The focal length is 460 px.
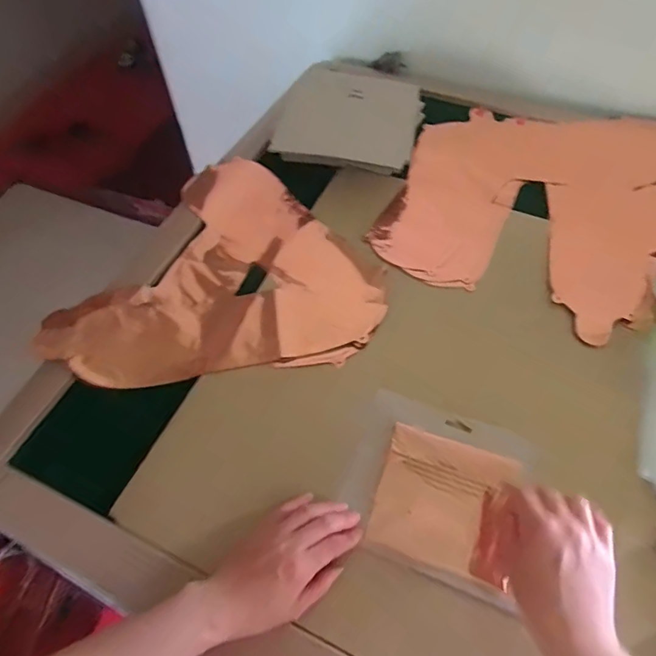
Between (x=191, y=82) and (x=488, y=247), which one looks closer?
(x=488, y=247)

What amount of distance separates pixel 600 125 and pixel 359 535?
2.516ft

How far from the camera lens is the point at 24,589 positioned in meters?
0.498

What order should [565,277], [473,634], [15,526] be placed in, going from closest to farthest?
[473,634]
[15,526]
[565,277]

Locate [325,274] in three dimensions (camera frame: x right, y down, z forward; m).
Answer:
(-0.004, -0.071, 0.619)

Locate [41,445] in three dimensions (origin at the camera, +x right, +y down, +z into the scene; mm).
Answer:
(-320, 132, 516)

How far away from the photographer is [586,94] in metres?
0.797

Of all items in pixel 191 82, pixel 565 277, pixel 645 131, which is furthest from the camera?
pixel 191 82

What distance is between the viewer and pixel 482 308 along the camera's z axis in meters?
0.600

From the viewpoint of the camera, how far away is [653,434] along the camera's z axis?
0.494 metres

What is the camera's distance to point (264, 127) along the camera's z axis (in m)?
0.765

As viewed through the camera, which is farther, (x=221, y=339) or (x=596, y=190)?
(x=596, y=190)

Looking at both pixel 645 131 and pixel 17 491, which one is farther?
pixel 645 131

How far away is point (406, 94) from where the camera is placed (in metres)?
0.747

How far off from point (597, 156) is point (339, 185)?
0.421m

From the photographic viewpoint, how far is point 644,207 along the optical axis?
681 millimetres

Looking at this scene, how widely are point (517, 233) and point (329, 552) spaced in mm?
491

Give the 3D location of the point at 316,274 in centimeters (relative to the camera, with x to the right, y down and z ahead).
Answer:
(-1.5, -7.2, 62.1)

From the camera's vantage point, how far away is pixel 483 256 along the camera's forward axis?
2.085 feet

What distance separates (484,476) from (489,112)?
64.3 cm

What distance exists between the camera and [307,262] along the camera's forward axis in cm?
63.2

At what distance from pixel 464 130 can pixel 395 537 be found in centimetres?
65.6
